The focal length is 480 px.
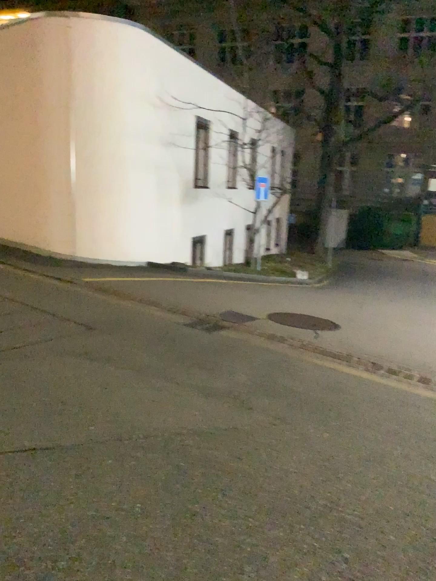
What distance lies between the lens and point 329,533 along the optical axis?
95.1 inches

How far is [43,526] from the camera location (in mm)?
2293

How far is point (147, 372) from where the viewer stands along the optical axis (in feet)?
14.1

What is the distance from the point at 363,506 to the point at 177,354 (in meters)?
2.53

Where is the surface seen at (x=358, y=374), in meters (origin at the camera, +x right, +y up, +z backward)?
(1.36, -0.87, -4.64)

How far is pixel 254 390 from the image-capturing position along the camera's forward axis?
4.09m

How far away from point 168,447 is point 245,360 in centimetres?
185

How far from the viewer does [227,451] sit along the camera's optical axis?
308 centimetres

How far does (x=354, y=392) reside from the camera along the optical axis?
4199mm

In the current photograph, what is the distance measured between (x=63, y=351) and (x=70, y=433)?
1.58 metres

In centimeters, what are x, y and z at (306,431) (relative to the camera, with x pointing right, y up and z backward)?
(64, -105, -343)

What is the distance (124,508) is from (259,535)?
0.69 meters

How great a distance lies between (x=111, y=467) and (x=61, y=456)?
32cm

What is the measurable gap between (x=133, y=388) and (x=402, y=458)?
6.74 ft

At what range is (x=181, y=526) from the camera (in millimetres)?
2369

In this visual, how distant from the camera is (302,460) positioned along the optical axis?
120 inches

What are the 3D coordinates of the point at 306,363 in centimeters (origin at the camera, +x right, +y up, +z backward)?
(90, -79, -485)

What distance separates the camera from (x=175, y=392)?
3912 mm
